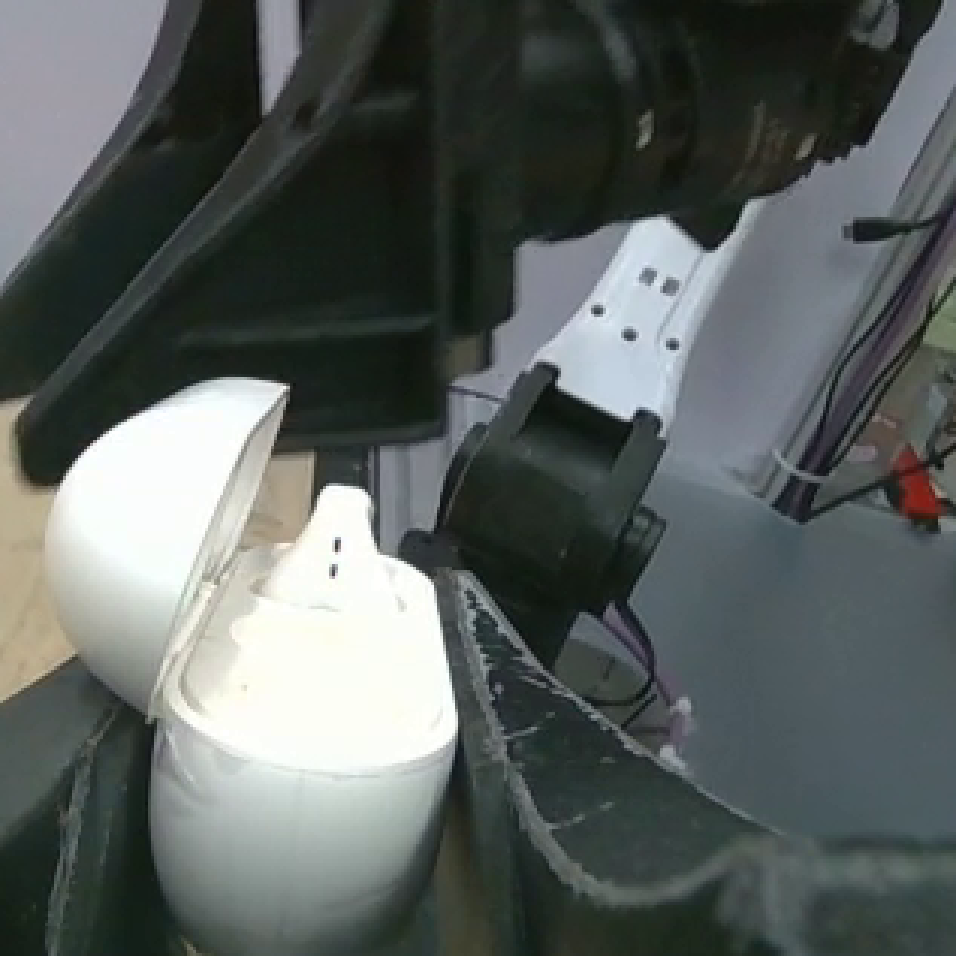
Lengthwise, the charging case comes in at around 50 millimetres.
From the lens, the charging case is about 103 millimetres away.
Relative to the camera, the lid @ x=149, y=517 sits at a depth of 96 millimetres.
